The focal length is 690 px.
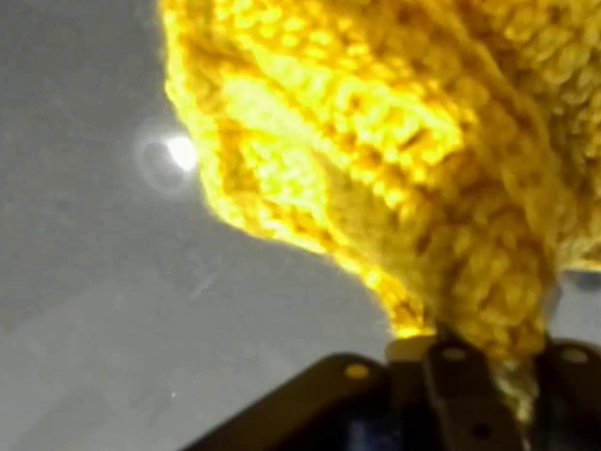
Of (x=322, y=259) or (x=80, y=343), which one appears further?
(x=80, y=343)

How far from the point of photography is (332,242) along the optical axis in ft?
0.538

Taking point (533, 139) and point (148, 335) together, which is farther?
point (148, 335)

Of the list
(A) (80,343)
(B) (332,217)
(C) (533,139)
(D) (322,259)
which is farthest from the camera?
(A) (80,343)

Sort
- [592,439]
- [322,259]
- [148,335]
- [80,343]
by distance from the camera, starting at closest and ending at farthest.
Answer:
[592,439] → [322,259] → [148,335] → [80,343]

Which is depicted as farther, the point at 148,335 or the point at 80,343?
the point at 80,343

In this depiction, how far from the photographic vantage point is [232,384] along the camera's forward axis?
29.5 cm

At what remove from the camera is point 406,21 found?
135mm

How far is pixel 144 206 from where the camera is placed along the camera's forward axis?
0.266 m

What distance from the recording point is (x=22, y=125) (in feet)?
0.898

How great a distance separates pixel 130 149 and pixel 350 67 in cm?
13.7

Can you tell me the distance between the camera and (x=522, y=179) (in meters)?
0.130

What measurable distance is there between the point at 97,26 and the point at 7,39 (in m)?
0.042

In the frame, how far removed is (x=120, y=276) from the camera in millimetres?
292

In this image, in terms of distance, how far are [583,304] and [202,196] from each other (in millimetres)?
134

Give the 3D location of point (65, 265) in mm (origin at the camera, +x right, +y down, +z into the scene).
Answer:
(-101, 18, 304)

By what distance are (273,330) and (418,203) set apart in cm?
14.4

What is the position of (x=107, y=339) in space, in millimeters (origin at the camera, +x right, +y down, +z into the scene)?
(-87, 52, 318)

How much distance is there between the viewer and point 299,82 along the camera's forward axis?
0.471 ft

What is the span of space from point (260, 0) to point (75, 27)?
0.389ft

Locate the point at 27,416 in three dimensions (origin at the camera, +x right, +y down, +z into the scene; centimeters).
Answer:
(-14.8, 10.5, 38.4)

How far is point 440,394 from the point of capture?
4.35 inches

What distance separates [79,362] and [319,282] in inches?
5.95
